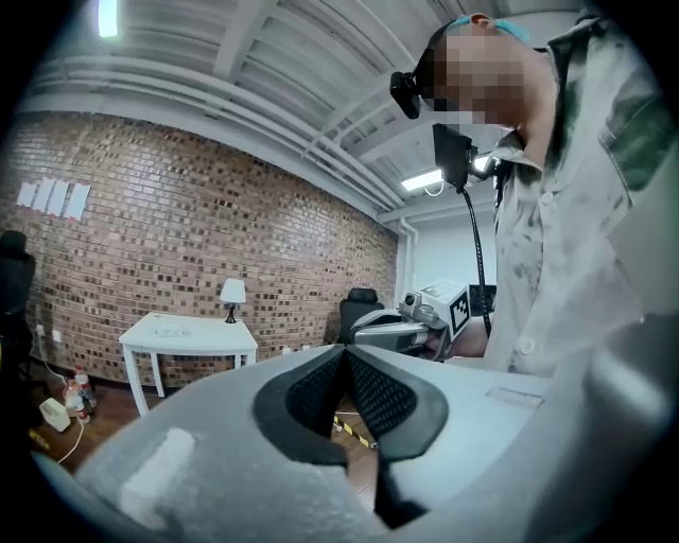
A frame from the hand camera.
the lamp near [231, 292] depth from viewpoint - 1.11 m
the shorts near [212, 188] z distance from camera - not in view
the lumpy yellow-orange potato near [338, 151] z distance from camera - not in view
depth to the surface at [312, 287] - 1.80 m
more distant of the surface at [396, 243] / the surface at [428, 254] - the surface at [396, 243]
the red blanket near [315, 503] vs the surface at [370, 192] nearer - not in view
